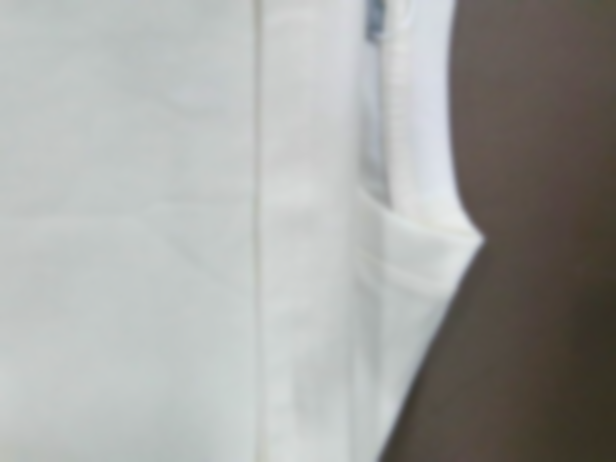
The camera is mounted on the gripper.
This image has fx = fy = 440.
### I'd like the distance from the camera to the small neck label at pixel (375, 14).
The camera is 167 mm from the small neck label at pixel (375, 14).

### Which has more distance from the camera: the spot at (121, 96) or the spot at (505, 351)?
the spot at (505, 351)

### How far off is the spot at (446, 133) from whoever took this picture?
Roughly 176 mm.

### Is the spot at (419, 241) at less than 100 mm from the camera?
nope

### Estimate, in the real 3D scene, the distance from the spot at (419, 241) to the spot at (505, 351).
Best guess: 63 mm.

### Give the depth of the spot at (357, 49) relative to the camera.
Maybe 163 mm.

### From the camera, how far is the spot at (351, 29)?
I'd estimate 161 mm.

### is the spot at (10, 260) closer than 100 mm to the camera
nope

